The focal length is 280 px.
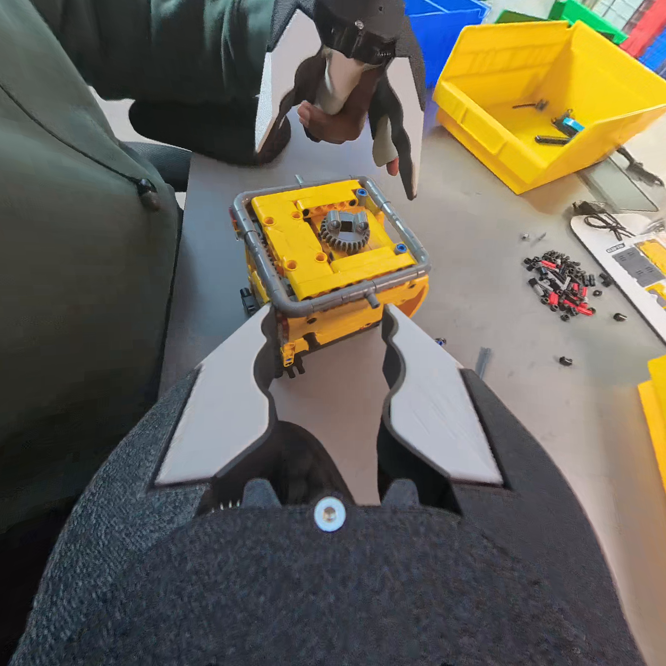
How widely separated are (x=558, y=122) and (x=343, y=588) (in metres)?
0.73

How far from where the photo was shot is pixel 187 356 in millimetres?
216

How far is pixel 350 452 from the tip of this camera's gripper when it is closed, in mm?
113

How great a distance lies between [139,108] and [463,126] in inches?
16.59

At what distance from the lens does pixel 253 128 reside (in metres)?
0.33

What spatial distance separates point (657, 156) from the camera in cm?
56.2

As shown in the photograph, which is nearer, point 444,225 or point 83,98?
point 83,98

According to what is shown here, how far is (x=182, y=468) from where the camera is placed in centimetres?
6.3

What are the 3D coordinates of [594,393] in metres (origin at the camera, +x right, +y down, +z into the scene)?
(0.245, 0.057, 0.261)

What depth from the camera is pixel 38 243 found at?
12.9 centimetres

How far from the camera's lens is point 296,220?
0.510 feet

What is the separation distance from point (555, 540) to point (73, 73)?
33.5 centimetres

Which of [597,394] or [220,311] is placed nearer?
[220,311]

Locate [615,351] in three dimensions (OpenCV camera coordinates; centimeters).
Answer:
(29.4, 1.9, 29.0)

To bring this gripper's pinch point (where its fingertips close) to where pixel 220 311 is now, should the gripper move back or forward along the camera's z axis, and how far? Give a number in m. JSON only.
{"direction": "forward", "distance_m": 0.086}

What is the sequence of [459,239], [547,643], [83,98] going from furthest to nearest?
1. [459,239]
2. [83,98]
3. [547,643]

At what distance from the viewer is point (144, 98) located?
0.32m

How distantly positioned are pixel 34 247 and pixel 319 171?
300 mm

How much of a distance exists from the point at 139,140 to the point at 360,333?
0.45 meters

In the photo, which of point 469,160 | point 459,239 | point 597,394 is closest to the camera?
point 597,394

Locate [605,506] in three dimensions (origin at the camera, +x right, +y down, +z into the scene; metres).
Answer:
(0.209, 0.133, 0.214)

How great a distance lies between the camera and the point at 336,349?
0.24 m

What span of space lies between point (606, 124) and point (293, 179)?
1.206ft

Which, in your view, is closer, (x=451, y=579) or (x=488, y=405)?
(x=451, y=579)

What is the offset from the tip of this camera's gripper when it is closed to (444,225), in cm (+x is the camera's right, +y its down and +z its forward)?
(13.7, -11.7, 18.9)

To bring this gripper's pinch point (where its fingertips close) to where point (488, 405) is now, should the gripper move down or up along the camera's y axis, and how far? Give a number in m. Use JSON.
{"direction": "down", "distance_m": 0.035}

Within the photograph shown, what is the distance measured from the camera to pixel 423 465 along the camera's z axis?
66mm
